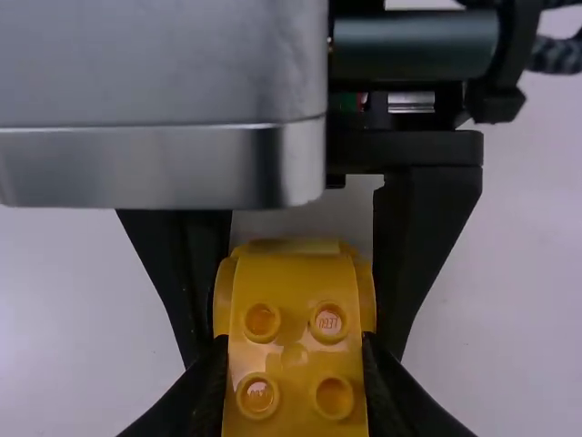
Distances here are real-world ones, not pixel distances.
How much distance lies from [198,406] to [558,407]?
0.449 feet

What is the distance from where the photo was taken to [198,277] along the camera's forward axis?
110 mm

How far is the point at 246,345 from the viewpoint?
84 mm

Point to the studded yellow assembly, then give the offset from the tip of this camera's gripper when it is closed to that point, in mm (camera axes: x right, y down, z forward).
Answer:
[296,360], offset (0, -3, -12)

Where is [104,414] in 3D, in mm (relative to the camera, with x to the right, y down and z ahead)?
(-71, 72, 133)

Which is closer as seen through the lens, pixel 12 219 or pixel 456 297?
pixel 456 297

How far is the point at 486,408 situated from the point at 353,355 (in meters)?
0.082

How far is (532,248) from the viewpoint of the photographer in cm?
16.2

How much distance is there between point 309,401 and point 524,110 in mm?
209

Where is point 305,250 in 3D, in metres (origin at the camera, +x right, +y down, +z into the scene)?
(0.004, 0.008, 0.101)

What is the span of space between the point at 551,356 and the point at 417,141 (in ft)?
0.376

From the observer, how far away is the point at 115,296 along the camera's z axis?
0.510ft

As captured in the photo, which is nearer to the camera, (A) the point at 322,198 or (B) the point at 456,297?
(B) the point at 456,297

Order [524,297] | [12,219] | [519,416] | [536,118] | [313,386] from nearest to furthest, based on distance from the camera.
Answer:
[313,386], [519,416], [524,297], [12,219], [536,118]

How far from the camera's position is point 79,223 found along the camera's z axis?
175 millimetres

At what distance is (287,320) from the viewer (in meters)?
0.085

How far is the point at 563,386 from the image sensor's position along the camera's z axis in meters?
0.134

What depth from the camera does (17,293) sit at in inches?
6.20
